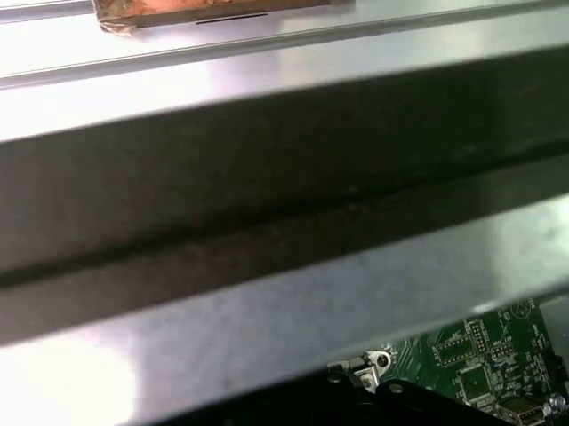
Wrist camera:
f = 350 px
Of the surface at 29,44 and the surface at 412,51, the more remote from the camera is the surface at 412,51.
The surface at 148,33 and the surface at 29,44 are 6.3 cm apart.
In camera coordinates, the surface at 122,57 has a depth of 19.8 cm.
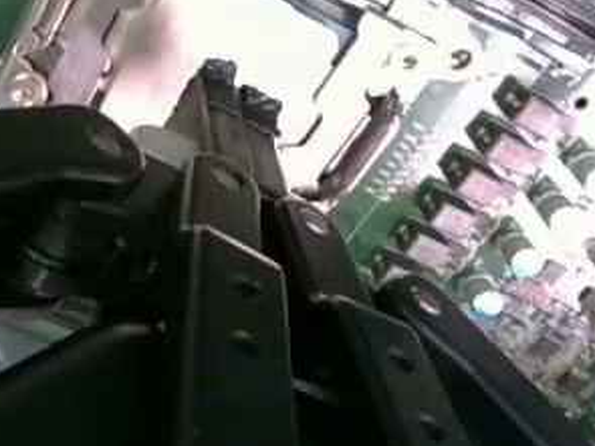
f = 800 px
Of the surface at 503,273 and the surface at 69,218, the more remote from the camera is the surface at 503,273.
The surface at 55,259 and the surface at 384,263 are 11.9 cm apart.
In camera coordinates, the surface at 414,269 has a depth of 21.0 cm.
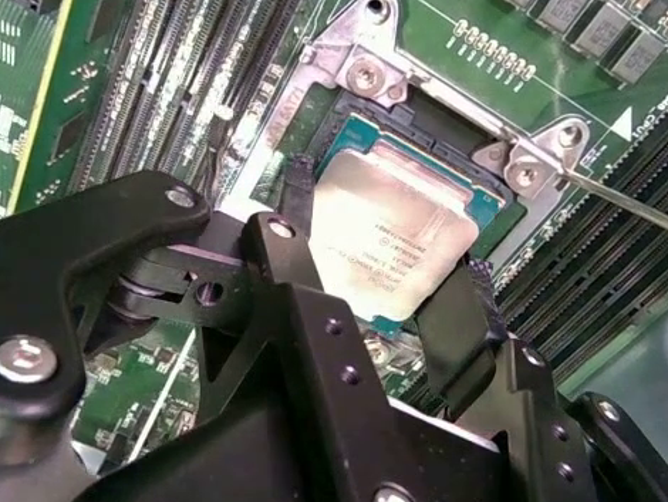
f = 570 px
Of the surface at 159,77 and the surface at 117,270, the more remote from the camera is the surface at 159,77.
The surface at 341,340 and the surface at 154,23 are 9.0 cm apart.
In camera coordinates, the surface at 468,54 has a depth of 13.2 cm.
